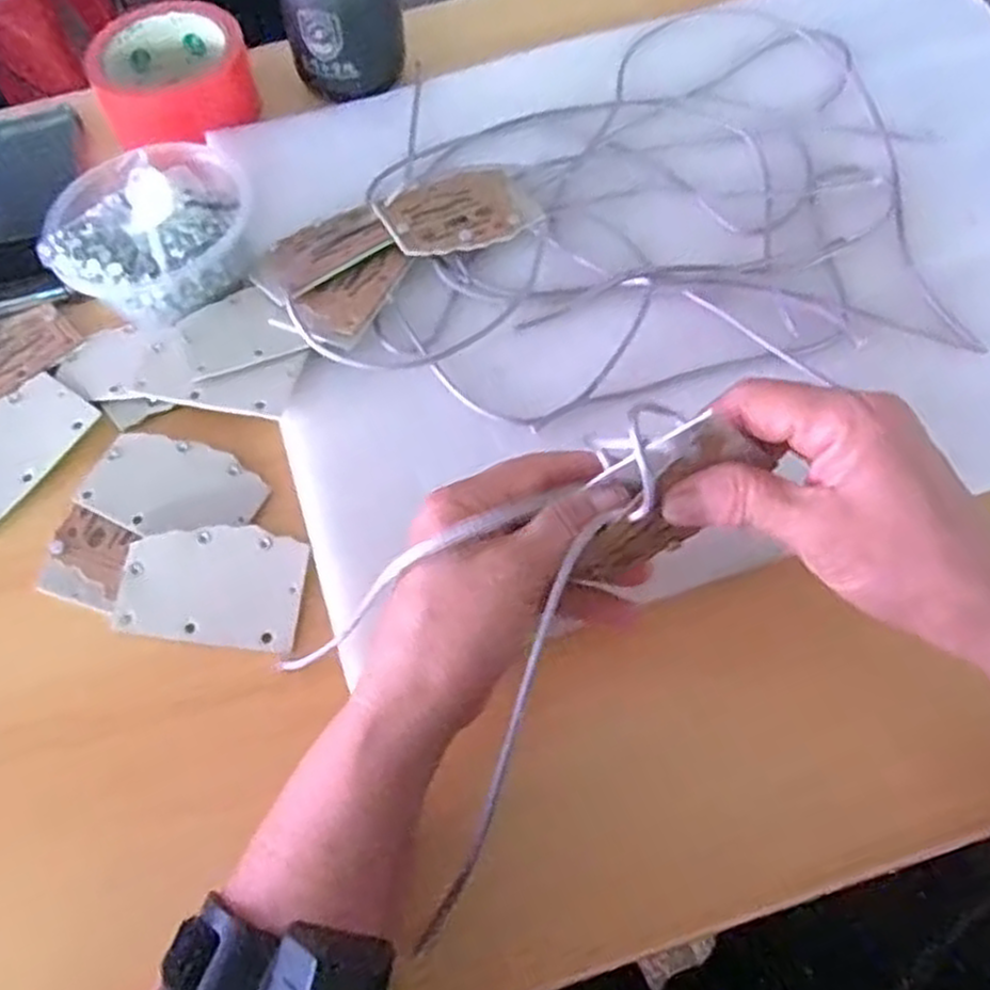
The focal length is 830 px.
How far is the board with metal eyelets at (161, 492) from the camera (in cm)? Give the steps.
Edge pixels: (88, 473), (261, 508)
Real size ≈ 8.7 cm
Apparent size = √((261 − 88)² + (508 − 473)²) = 177 px
Distance = focal length × real size / apparent size = 830 × 8.7 / 177 = 40.8 cm
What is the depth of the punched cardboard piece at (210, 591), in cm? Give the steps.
Edge pixels: (118, 589), (304, 589)
Real size ≈ 8.6 cm
Apparent size = 304 − 118 = 186 px
Distance = focal length × real size / apparent size = 830 × 8.6 / 186 = 38.4 cm
